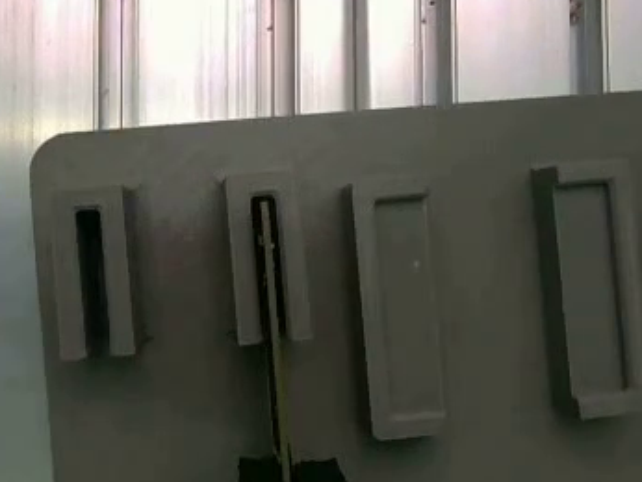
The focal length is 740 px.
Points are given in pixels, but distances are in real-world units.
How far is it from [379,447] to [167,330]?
57 mm

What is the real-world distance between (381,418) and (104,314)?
0.217ft

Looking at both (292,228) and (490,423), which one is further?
(490,423)

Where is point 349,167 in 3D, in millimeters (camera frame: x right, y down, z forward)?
(6, -17, 175)

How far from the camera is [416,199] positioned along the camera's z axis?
171mm

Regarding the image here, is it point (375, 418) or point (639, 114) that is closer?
point (375, 418)

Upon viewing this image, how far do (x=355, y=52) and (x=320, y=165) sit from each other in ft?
0.111

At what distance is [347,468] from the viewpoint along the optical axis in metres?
0.176

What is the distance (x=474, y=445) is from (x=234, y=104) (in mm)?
100

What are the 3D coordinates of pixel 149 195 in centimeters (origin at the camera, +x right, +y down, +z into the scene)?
(-4.0, -1.1, 16.8)

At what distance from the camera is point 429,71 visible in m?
0.188

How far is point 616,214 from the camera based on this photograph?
0.176m

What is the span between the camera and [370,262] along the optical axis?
168 millimetres

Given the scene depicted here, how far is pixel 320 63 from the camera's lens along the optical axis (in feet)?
0.603

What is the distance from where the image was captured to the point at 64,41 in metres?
0.173

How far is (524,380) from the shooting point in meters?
0.183

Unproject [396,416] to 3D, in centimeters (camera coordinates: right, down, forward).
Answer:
(1.6, 3.9, 16.9)

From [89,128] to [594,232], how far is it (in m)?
0.122

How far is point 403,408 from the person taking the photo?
170 millimetres

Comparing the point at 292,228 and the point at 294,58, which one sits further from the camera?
the point at 294,58

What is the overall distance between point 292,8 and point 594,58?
0.080m
